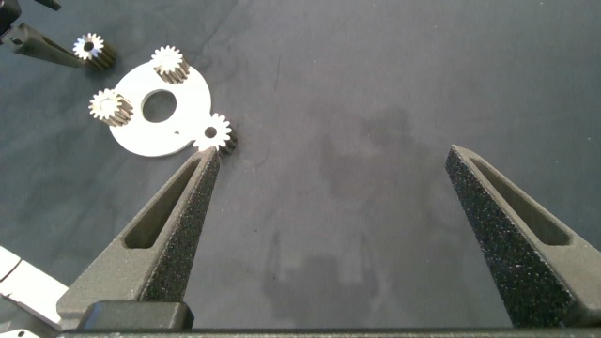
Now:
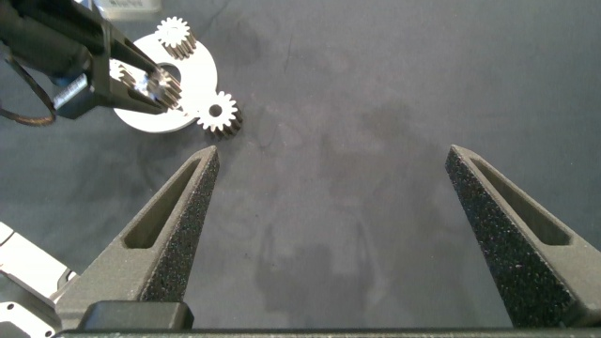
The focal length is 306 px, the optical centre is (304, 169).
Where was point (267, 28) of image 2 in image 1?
[256, 50]
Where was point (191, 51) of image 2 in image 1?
[184, 76]
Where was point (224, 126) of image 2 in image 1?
[220, 146]
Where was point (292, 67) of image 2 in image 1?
[282, 85]
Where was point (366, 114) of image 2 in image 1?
[356, 126]
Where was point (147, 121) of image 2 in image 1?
[145, 146]
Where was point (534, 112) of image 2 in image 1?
[517, 114]
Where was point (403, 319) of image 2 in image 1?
[403, 324]
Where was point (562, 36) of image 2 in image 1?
[537, 40]
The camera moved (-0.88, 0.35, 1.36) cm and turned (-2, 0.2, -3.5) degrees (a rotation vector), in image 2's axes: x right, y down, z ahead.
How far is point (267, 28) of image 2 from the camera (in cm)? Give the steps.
Match in image 1: (256, 50)
Lens distortion: small
With the camera's turn undone = (256, 50) rotated by (2, -0.2, 3.5) degrees = (262, 35)
Parallax in y = 35 - 28 = 7 px, too small to triangulate
Estimated depth ≈ 41.3 cm
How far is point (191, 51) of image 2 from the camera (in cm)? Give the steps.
Match in image 1: (184, 76)
Lens distortion: small
With the camera's turn undone = (184, 76) rotated by (2, -0.2, 3.5) degrees = (188, 57)
Parallax in y = 57 - 51 = 6 px, too small to triangulate
Estimated depth ≈ 39.5 cm
